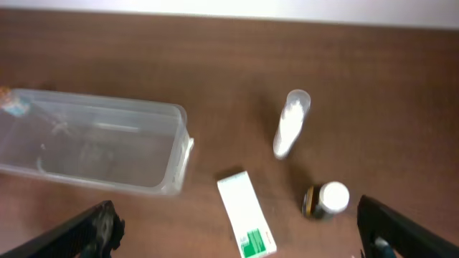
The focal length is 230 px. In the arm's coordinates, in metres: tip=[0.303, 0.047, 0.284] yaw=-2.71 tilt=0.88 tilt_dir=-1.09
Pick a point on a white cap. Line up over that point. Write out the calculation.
White cap: at (333, 194)
Going straight down, the gripper lands at: (239, 233)
Error right in the picture ≈ 0.113 m
Error up in the picture ≈ 0.039 m
Picture right, in the arm's axes = (cos(yaw), sin(yaw)) = (cos(-2.71), sin(-2.71)) = (-0.908, -0.418)
Picture up, in the arm's axes = (-sin(yaw), cos(yaw)) = (0.418, -0.908)
Move = error right × picture right + error up × picture up = 0.113 × (-0.908, -0.418) + 0.039 × (0.418, -0.908) = (-0.086, -0.083) m
New position = tip + move = (0.303, 0.047) + (-0.086, -0.083) = (0.217, -0.036) m
Length of the move = √((-0.086)² + (-0.083)²) = 0.120 m
Lined up before the move (within 0.02 m)? 0.120 ≥ 0.02, so no
